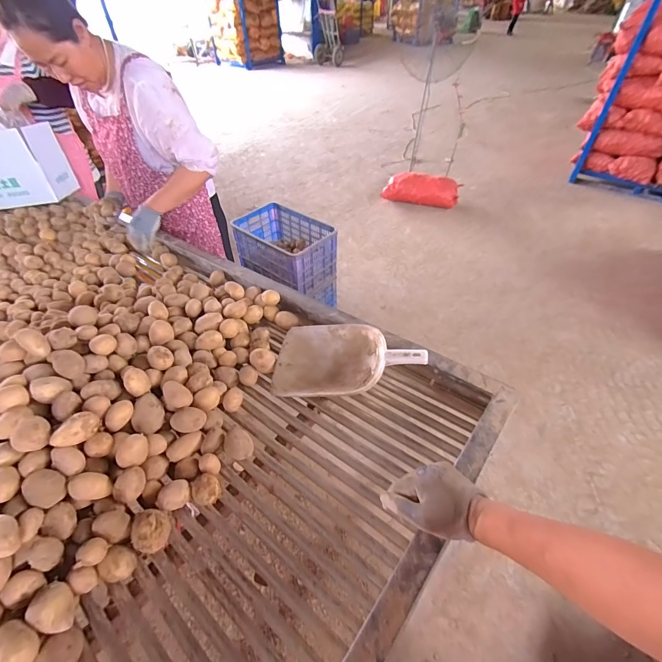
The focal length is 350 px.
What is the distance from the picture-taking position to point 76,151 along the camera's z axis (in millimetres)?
1712

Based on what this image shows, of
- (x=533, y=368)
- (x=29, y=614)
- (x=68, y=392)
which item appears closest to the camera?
(x=29, y=614)

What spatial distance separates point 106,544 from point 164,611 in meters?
0.128

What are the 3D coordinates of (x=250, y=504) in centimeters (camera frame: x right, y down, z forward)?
(-13.7, 29.7, 59.7)

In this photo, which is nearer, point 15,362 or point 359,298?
point 15,362

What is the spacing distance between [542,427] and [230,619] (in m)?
1.650

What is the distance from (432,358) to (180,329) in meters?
0.580

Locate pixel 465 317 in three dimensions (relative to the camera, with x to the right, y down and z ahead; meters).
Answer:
(0.835, -0.083, 2.162)

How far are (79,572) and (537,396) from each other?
1.925 metres

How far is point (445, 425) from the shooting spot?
2.203ft

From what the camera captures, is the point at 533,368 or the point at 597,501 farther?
the point at 533,368

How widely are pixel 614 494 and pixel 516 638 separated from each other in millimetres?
744

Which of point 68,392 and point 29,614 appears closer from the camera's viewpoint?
point 29,614

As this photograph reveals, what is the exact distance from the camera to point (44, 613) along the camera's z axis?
442 millimetres

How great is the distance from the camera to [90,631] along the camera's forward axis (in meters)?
0.487

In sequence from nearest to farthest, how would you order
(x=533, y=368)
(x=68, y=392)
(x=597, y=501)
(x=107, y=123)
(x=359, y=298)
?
(x=68, y=392)
(x=107, y=123)
(x=597, y=501)
(x=533, y=368)
(x=359, y=298)

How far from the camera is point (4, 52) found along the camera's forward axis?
1430 millimetres

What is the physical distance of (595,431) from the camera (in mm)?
1647

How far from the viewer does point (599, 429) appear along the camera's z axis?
1.658 meters

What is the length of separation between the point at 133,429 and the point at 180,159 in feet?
2.803

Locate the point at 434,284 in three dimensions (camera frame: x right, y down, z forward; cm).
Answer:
(70.3, -31.8, 237.4)

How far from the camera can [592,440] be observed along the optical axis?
1.613 meters

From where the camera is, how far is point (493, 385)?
658 millimetres
